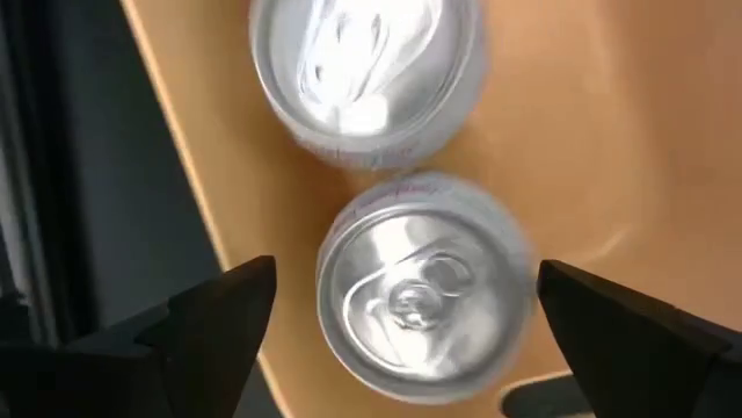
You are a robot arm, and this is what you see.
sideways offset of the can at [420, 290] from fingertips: right 0.1 cm
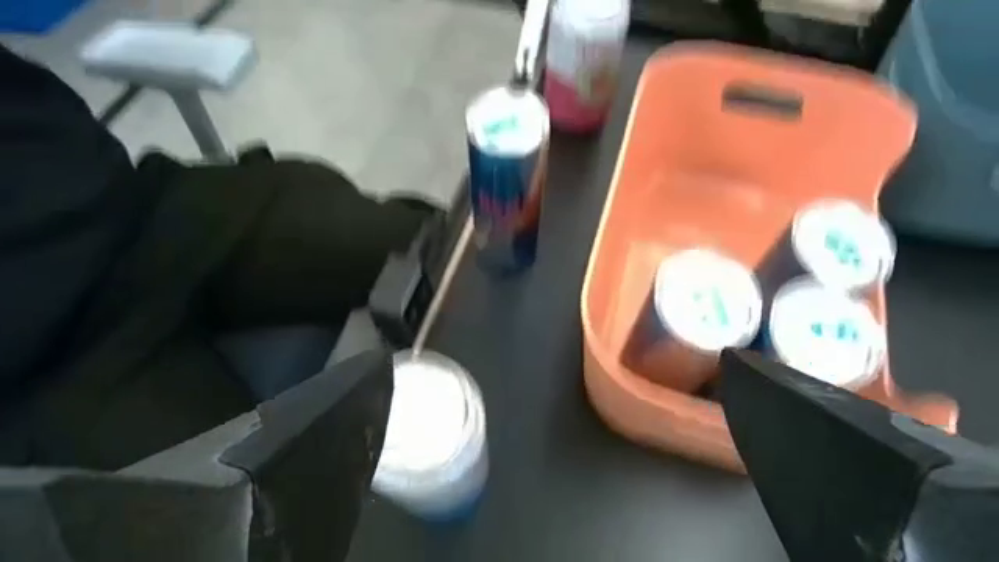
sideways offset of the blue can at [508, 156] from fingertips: left 0.9 cm
